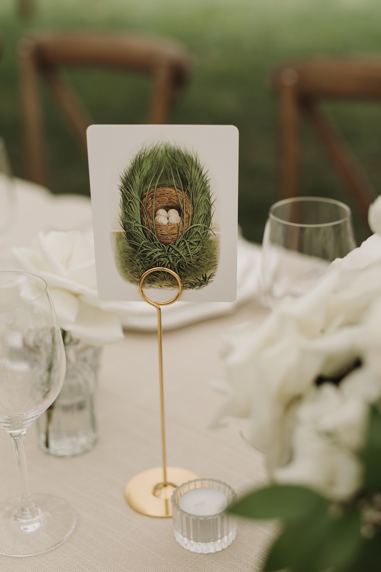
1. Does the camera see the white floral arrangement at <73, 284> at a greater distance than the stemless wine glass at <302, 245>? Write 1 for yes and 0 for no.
0
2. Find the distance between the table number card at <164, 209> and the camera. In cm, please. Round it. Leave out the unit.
77
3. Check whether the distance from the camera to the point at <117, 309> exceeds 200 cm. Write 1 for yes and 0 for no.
0
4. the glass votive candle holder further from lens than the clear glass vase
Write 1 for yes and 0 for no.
0
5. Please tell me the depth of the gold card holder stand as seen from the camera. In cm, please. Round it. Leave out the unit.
84
